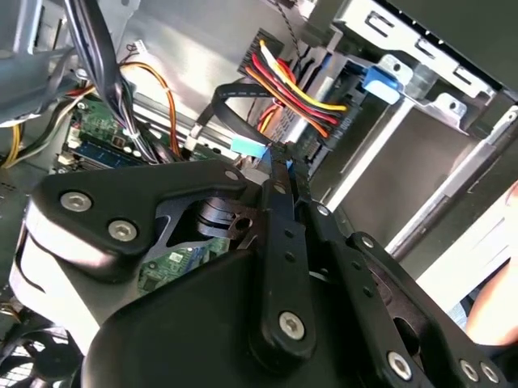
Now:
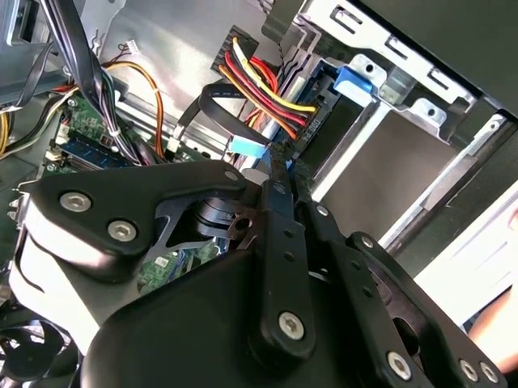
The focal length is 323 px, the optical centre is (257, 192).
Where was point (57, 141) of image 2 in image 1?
[71, 145]
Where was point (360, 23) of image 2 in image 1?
[392, 26]
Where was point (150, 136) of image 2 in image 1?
[162, 136]
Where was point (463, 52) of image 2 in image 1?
[487, 50]
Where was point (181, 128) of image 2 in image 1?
[199, 127]
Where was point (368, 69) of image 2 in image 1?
[395, 68]
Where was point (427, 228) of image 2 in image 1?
[450, 213]
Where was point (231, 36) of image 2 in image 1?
[258, 39]
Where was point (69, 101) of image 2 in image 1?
[79, 104]
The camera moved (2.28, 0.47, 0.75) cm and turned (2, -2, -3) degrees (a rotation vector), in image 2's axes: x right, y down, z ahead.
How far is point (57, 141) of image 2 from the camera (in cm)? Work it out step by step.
Match in image 1: (71, 145)
Lens distortion: small
With the camera's turn undone = (71, 145) rotated by (-2, 2, 3) degrees = (89, 148)
Parallax in x = 89 - 57 = 32 px
Pixels from centre = 89 - 257 = -168 px
Depth = (focal length * move right - pixels from centre * move ahead) / parallax = (323 * 2.28 - (-168) * 0.75) / 32 = (736.44 - (-126)) / 32 = 862.44 / 32 = 27.0 cm
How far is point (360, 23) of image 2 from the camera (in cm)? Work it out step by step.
Match in image 1: (392, 26)
Lens distortion: small
With the camera's turn undone = (392, 26) rotated by (-2, 2, 3) degrees = (411, 45)
Parallax in x = 411 - 360 = 51 px
Pixels from centre = 411 - 257 = 154 px
Depth = (focal length * move right - pixels from centre * move ahead) / parallax = (323 * 2.28 - 154 * 0.75) / 51 = (736.44 - 115.5) / 51 = 620.94 / 51 = 12.2 cm
